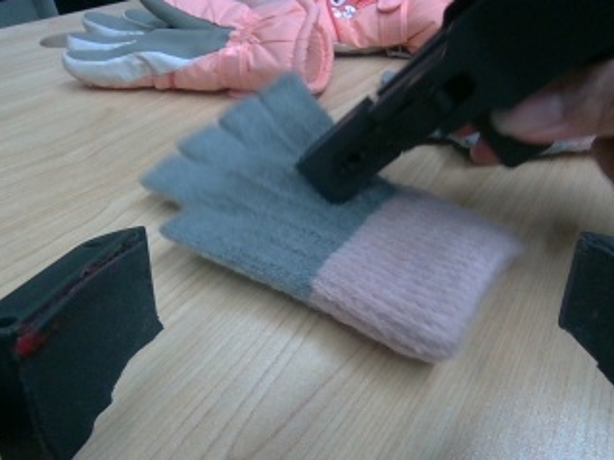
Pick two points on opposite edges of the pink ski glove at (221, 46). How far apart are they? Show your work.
True size ≈ 20.1 cm
Opposite edges: (70, 46), (330, 46)
Size in the image = 330 - 70 = 260 px
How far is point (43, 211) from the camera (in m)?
0.20
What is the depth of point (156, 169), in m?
0.20
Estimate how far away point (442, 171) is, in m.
0.23
